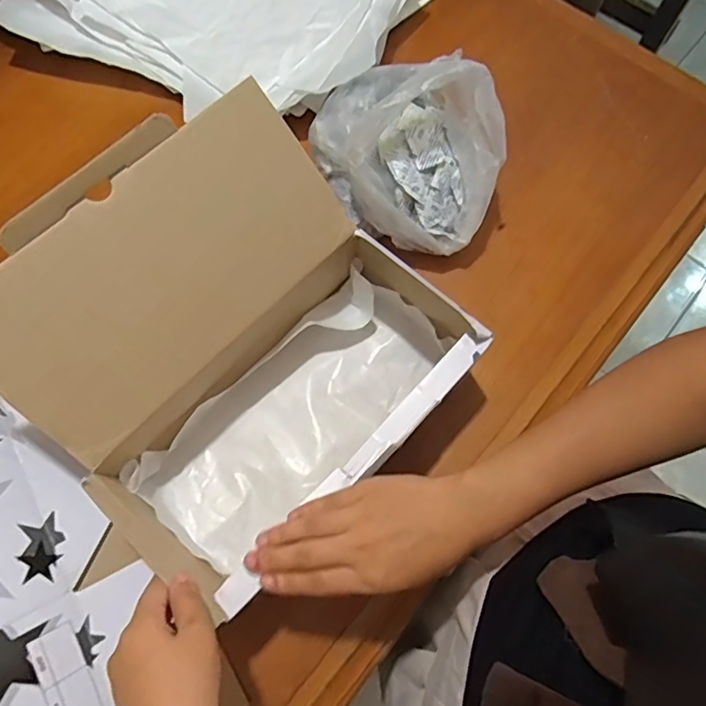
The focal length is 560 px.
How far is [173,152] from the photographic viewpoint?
1.291 feet

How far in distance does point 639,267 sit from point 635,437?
289mm

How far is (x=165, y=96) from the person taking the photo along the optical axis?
1.960 feet

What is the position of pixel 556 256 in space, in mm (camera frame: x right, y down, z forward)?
(211, -100, 574)

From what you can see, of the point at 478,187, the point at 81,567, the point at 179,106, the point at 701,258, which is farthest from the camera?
the point at 701,258

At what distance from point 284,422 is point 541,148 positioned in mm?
409

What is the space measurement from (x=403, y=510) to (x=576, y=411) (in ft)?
0.426

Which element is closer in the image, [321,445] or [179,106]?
[321,445]

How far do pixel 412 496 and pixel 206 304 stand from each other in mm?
211

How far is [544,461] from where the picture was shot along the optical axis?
1.191 ft

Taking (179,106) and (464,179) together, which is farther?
(179,106)

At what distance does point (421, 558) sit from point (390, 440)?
0.091 m

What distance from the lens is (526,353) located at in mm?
561

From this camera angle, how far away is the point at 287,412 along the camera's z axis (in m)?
0.520

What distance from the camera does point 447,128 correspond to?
0.532 metres

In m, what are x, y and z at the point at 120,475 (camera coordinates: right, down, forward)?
(-0.187, 0.099, 0.455)

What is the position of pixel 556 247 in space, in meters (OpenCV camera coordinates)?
(0.212, -0.110, 0.577)

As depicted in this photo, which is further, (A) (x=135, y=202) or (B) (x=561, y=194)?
(B) (x=561, y=194)

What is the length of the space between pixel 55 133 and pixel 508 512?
1.962 ft

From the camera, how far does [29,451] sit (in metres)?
0.462

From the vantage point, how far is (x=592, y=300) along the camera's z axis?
0.560 metres

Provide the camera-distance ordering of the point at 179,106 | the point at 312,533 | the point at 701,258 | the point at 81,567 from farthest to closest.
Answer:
1. the point at 701,258
2. the point at 179,106
3. the point at 81,567
4. the point at 312,533

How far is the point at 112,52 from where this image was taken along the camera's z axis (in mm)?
606
